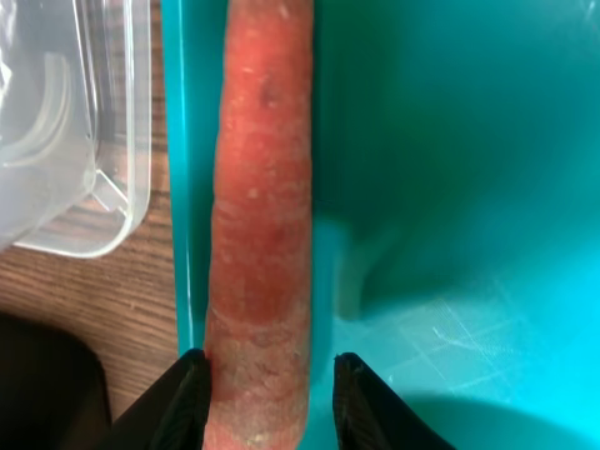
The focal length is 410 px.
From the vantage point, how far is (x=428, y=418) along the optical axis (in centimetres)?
11.3

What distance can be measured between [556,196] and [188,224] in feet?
0.251

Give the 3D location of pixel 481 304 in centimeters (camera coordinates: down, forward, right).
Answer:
(1.8, 9.6, 4.2)

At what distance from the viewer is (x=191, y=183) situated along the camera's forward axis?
8.7cm

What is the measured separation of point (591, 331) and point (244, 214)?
80 mm

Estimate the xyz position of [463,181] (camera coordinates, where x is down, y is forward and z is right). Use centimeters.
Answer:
(-0.9, 8.6, 3.4)

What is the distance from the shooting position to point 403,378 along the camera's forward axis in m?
0.110

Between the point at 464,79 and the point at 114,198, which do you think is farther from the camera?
the point at 114,198

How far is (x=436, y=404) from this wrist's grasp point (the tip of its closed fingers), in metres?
0.048

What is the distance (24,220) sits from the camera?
85 millimetres

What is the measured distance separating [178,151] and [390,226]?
5.0cm

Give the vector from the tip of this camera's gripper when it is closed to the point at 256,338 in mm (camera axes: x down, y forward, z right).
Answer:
(-10, -10, -2)

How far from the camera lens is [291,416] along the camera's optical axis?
9.5 cm

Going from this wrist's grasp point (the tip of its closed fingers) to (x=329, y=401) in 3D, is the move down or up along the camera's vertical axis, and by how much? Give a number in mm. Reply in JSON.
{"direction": "down", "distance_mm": 18}

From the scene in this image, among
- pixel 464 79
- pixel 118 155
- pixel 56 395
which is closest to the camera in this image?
pixel 464 79

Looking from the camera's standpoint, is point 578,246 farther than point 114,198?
No

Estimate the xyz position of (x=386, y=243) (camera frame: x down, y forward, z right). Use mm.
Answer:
(4, 96, 20)

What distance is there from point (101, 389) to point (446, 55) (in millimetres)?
155

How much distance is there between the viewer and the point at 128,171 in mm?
103

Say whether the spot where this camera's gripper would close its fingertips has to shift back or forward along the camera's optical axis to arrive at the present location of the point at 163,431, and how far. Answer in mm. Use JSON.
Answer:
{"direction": "back", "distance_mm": 36}

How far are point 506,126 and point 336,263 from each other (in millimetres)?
46

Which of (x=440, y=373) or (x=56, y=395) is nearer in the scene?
(x=440, y=373)

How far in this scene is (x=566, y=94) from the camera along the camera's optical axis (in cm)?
7.6

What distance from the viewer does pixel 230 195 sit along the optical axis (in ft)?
0.254

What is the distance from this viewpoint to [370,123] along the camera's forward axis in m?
0.086

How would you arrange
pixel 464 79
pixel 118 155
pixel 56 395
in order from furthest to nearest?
1. pixel 56 395
2. pixel 118 155
3. pixel 464 79

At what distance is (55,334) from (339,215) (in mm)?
118
